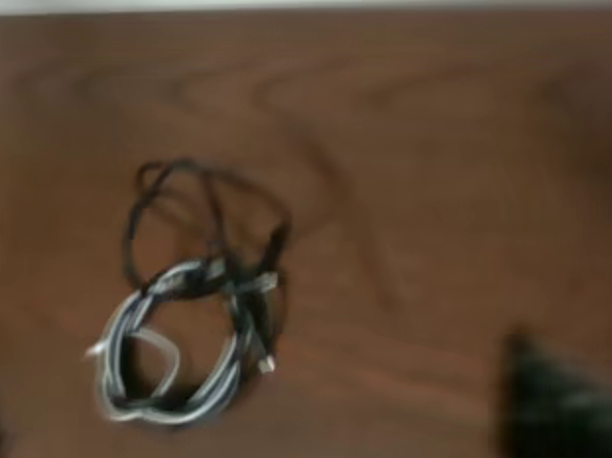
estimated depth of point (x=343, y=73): 22 in.
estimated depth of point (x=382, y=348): 18 in.
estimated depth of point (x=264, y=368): 18 in.
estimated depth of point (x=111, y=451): 19 in.
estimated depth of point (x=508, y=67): 21 in.
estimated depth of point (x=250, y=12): 25 in.
